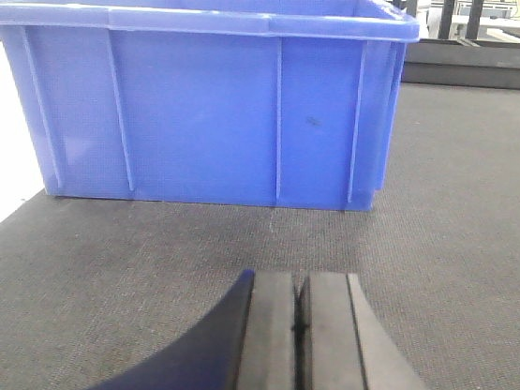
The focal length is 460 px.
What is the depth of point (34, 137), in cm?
42.2
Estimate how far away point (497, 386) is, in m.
0.259
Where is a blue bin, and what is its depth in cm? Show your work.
Pixel: (242, 102)
Opposite edges: (22, 105), (394, 105)
Span in pixels = 394 - 22 = 372 px
Physical span ≈ 32.0 cm
Distance = focal length · physical span / span in pixels = 460 · 32.0 / 372 = 39.6 cm
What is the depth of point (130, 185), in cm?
42.7
